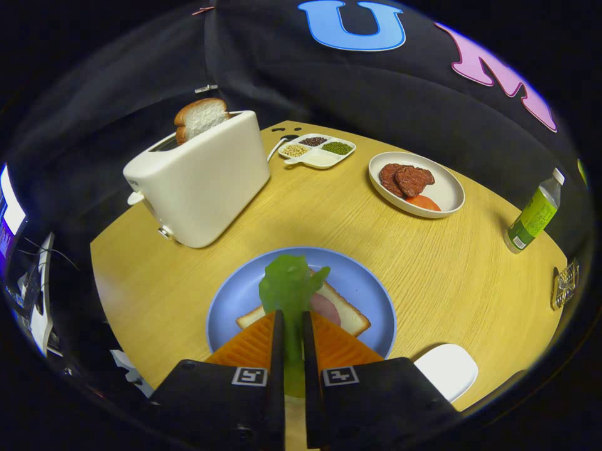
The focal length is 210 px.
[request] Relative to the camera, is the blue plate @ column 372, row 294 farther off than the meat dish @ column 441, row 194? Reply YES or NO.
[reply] NO
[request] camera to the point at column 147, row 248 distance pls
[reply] approximately 30.1 centimetres
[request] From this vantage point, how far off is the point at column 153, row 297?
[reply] approximately 23.4 centimetres
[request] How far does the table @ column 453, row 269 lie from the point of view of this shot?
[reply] approximately 23.2 centimetres
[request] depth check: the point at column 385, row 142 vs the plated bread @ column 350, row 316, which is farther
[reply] the point at column 385, row 142
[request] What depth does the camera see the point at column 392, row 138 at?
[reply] approximately 50.4 centimetres
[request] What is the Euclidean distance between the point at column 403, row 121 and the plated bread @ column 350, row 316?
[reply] approximately 55.1 centimetres
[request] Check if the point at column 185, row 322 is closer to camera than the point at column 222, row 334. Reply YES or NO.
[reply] NO
